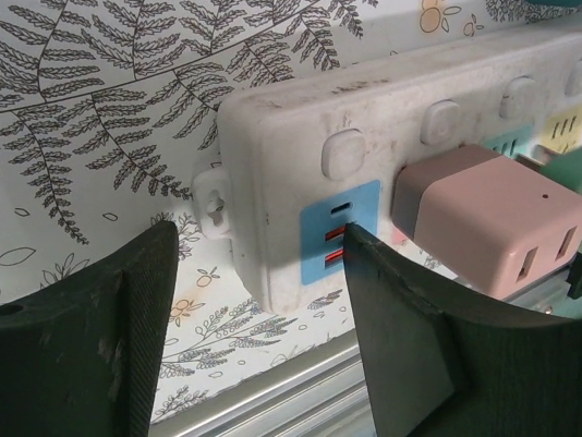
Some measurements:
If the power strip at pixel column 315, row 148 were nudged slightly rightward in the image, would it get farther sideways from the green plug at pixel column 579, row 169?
No

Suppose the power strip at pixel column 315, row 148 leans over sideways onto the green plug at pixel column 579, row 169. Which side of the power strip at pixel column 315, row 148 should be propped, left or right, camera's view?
Right

